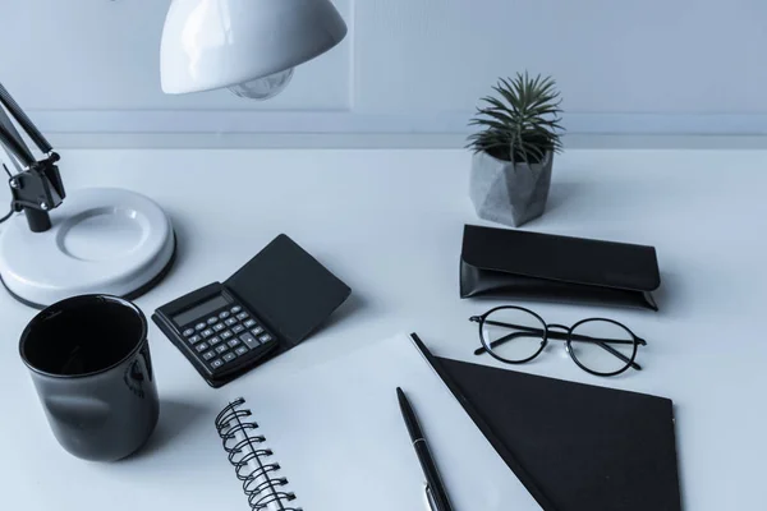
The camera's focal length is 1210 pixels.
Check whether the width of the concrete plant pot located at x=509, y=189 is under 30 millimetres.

No.

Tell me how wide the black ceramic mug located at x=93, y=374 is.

78 millimetres, roughly.

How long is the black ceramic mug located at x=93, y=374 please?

around 112 millimetres

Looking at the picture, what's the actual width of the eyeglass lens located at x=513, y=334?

I'd say 47 millimetres.

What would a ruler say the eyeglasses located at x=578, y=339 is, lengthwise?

It measures roughly 134 millimetres.

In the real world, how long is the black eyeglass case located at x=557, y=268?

It's about 158 millimetres long.

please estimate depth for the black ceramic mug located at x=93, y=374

772 millimetres from the camera.

